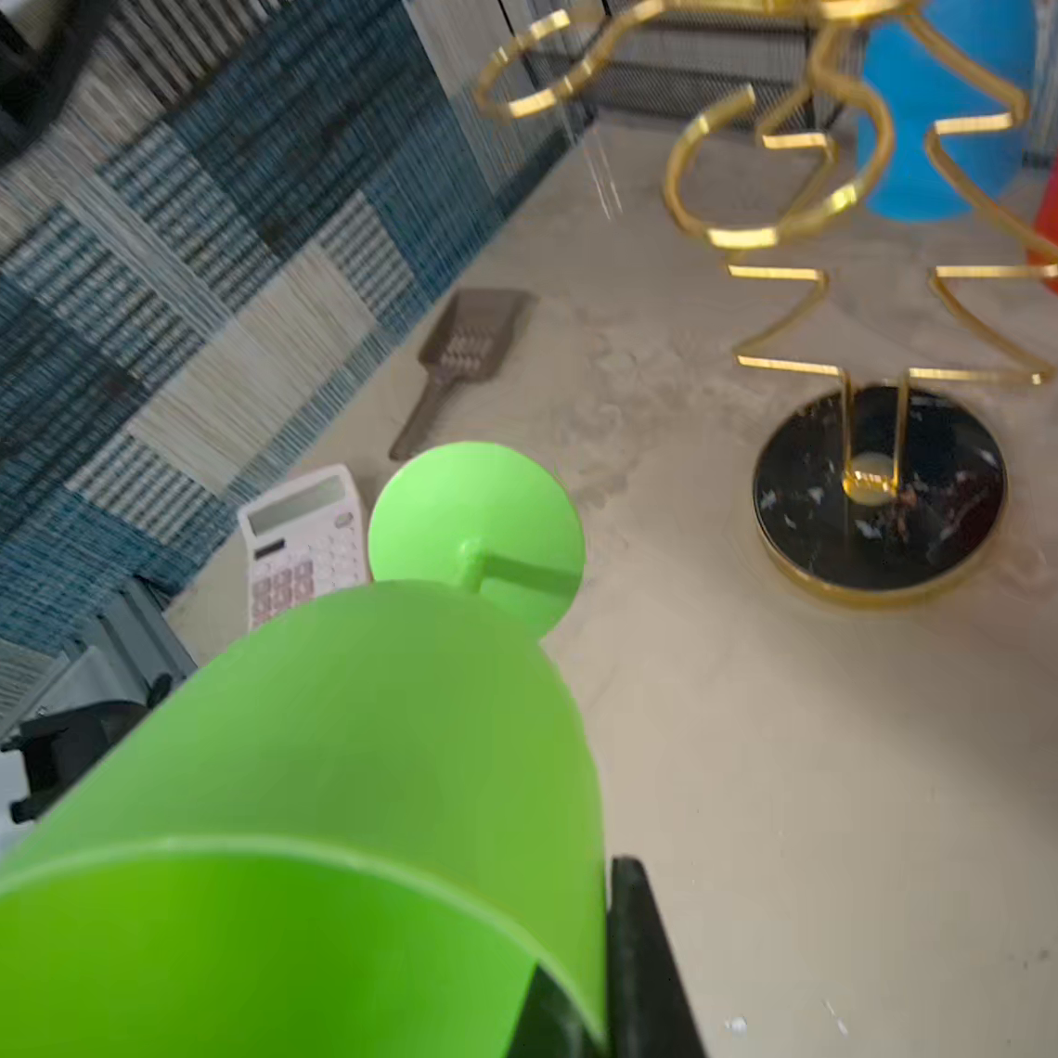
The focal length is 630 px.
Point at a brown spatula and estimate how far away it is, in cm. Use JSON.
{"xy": [468, 345], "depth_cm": 62.8}
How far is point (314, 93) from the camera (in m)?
0.593
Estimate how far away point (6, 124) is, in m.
0.179
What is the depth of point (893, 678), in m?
0.371
